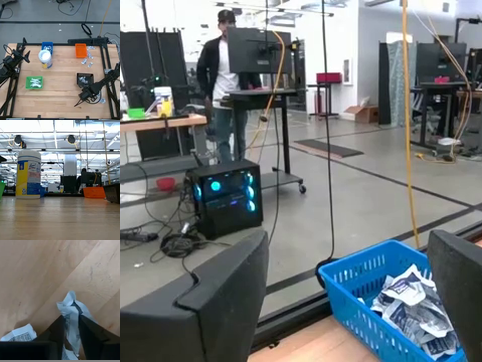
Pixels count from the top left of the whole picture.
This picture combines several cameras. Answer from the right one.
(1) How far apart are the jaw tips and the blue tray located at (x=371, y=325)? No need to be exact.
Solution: 0.20 m.
